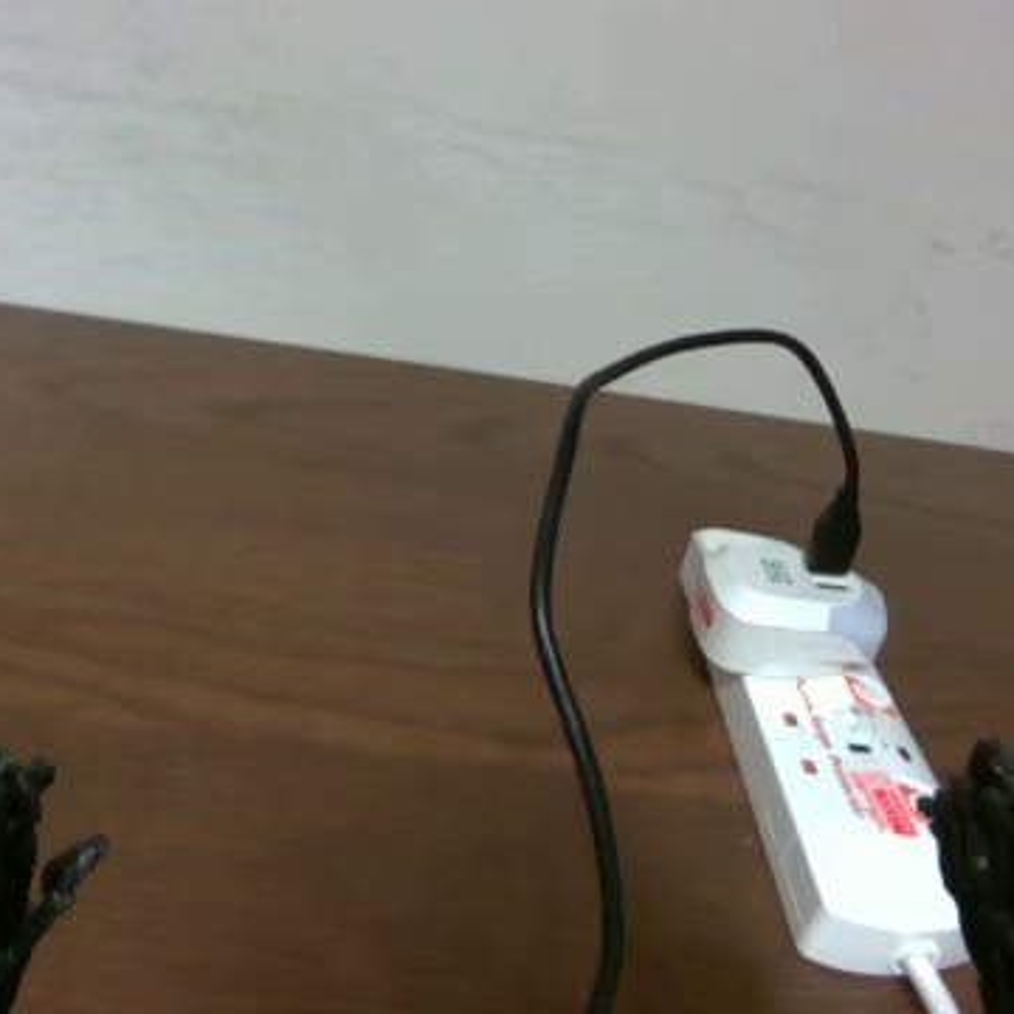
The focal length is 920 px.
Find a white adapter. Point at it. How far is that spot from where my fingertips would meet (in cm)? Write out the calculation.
Where the fingertips would meet: at (471, 839), depth ≈ 9.5 cm
White adapter: at (792, 623), depth ≈ 33.5 cm
Ahead = object depth − fingertip depth = 33.5 − 9.5 = 24.0 cm
Right of the fingertips ≈ 11.7 cm
Down from the fingertips ≈ 0.9 cm
Total distance = √(ahead² + right² + down²) = √(24.0² + 11.7² + 0.9²) = 26.7 cm
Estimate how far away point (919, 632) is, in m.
0.425
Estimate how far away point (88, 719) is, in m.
0.319
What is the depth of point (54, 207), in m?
0.575
